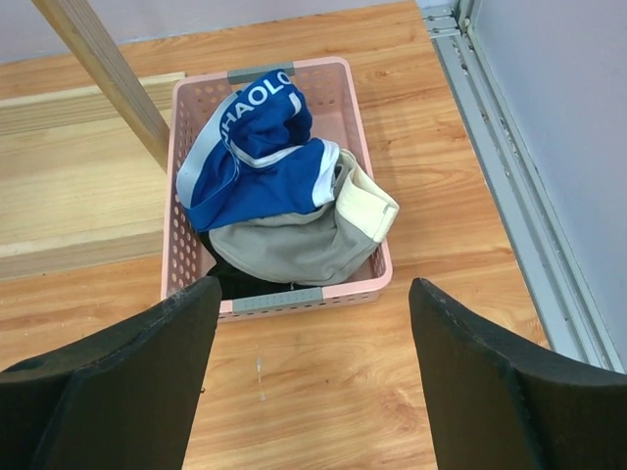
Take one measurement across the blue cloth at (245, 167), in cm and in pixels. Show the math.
Physical span ≈ 16.2 cm
Edges: (183, 204), (310, 130)
Span in the image = sqrt((310 - 183)^2 + (204 - 130)^2) = 147 px
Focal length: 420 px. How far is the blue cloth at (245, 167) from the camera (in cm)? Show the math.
Distance = focal length * physical span / span in the image = 420 * 16.2 / 147 = 46.3 cm
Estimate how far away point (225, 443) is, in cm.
39.6
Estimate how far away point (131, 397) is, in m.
0.084
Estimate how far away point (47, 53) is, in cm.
65.2
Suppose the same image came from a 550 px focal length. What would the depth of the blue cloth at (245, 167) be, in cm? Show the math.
Distance = focal length * physical span / span in the image = 550 * 16.2 / 147 = 60.6 cm
